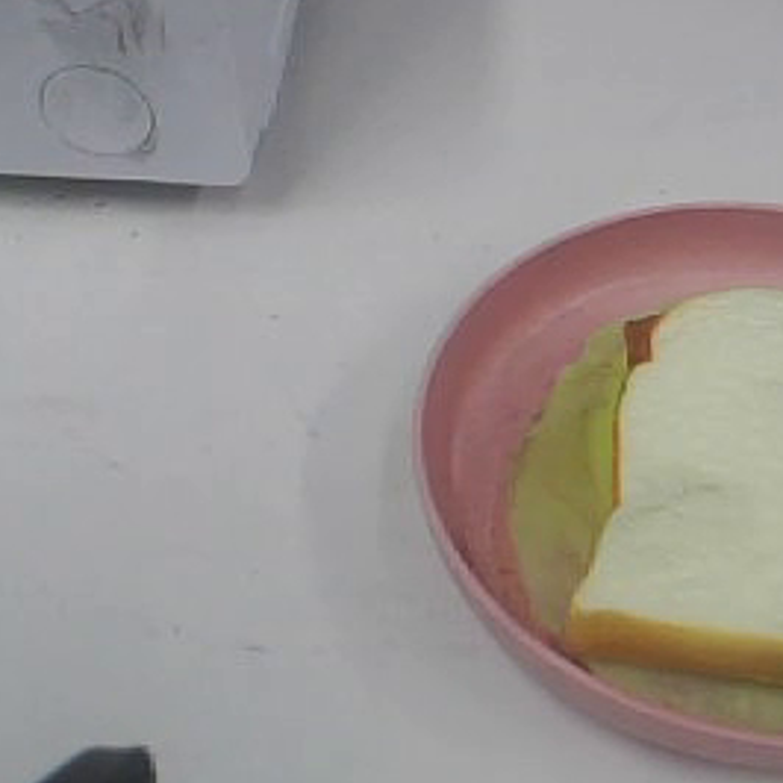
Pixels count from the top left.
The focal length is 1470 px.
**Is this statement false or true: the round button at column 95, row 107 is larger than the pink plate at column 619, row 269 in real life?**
false

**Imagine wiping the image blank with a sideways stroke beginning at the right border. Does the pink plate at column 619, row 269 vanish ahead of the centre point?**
yes

